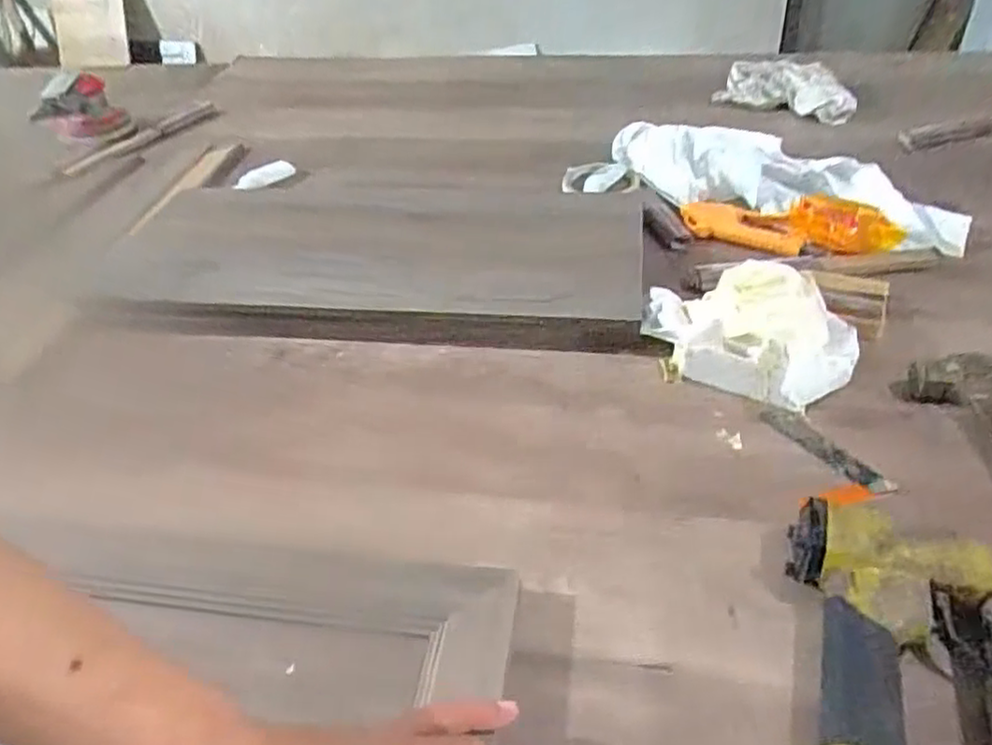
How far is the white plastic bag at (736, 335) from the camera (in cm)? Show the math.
Endpoints: (648, 295), (858, 359)
Physical span ≈ 17.7 cm
Span in the image = sqrt((858 - 648)^2 + (359 - 295)^2) = 220 px
Focal length ≈ 700 px
Depth = focal length * physical span / span in the image = 700 * 17.7 / 220 = 56.3 cm
